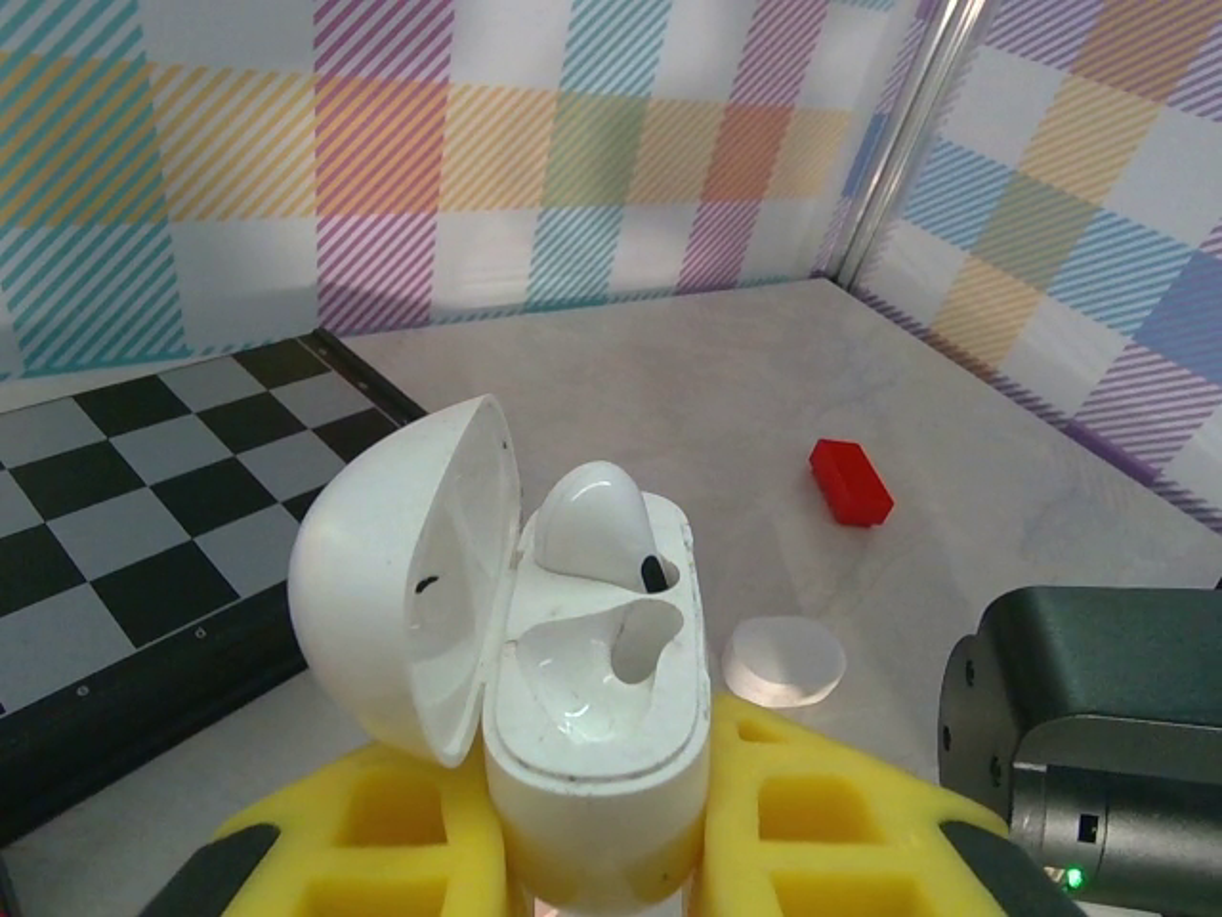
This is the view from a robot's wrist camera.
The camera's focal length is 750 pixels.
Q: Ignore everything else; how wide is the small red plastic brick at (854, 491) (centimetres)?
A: About 3.7 centimetres.
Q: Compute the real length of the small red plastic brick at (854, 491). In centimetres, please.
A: About 6.5 centimetres.
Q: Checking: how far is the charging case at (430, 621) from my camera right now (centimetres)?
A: About 6.4 centimetres.
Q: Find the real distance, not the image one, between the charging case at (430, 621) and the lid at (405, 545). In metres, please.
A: About 0.008 metres.
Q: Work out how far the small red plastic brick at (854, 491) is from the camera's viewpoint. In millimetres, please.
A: About 480 millimetres.
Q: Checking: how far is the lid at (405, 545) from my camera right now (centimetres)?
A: About 6.0 centimetres.
